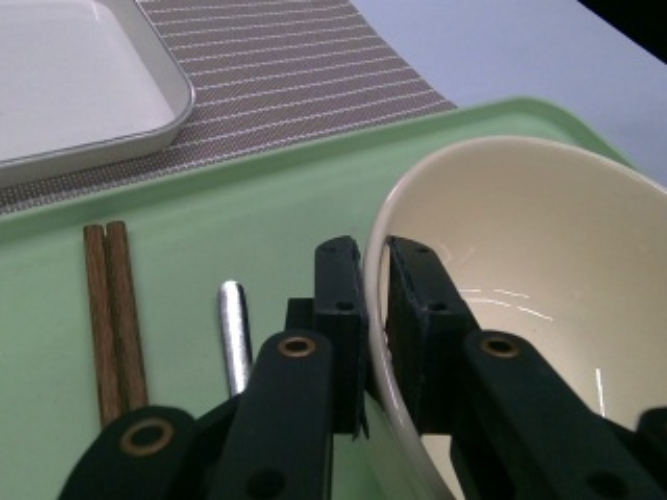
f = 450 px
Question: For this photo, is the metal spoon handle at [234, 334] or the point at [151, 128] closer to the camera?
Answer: metal spoon handle at [234, 334]

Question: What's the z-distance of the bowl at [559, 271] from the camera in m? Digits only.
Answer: 0.153

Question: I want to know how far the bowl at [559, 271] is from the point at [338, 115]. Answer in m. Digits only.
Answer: 0.149

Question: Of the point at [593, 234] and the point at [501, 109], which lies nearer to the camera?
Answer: point at [593, 234]

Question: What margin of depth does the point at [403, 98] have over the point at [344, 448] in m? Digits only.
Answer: 0.139

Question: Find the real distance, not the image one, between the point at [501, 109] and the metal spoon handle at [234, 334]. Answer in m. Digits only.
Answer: 0.217

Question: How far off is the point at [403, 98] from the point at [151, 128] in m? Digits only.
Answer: 0.150

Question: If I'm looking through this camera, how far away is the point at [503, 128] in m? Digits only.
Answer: 0.281

